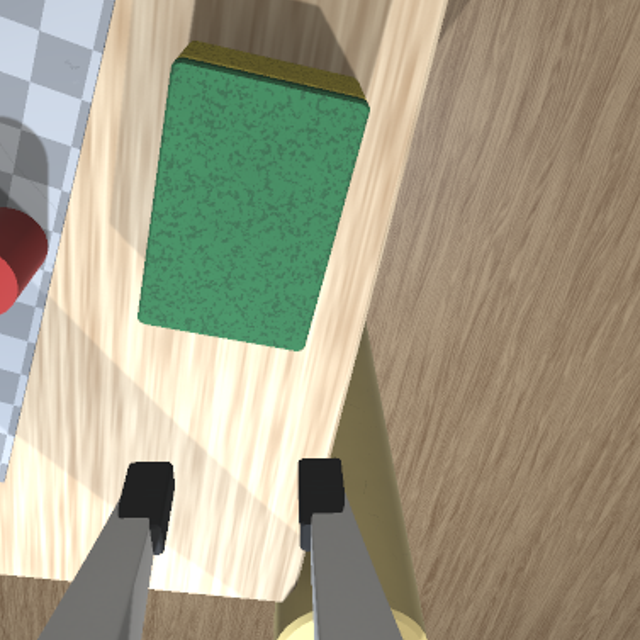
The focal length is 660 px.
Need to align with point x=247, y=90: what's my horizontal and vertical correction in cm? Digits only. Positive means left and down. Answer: 0.0, -5.3
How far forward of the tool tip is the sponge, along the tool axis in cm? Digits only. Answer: 11.2
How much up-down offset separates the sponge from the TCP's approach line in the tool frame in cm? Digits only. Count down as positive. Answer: -1.7
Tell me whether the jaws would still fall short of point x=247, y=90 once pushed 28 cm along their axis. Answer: Nope.
